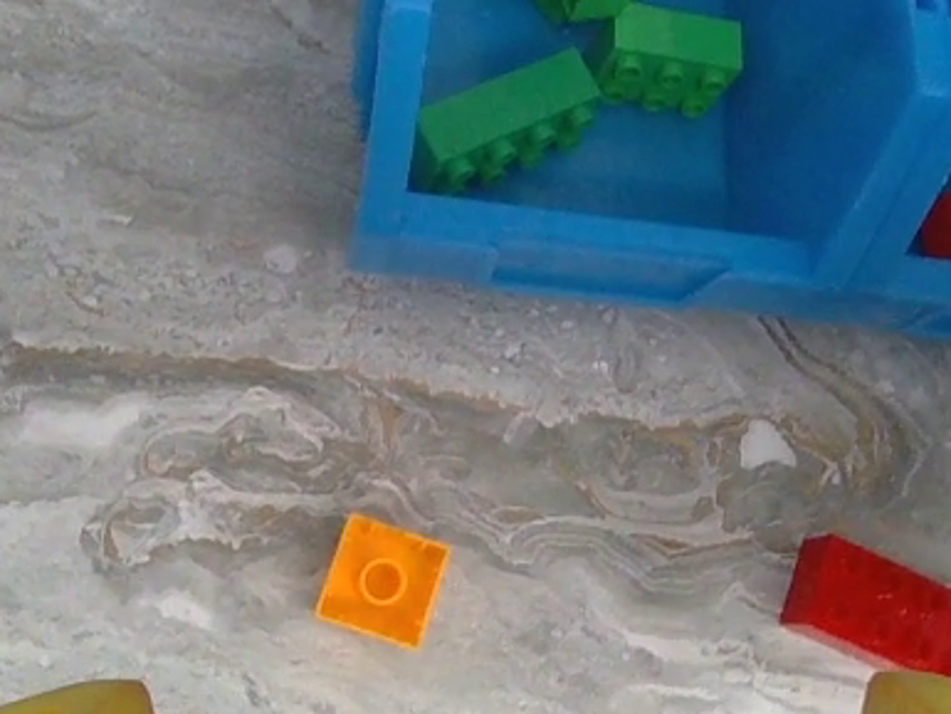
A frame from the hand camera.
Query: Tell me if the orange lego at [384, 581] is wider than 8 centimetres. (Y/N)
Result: N
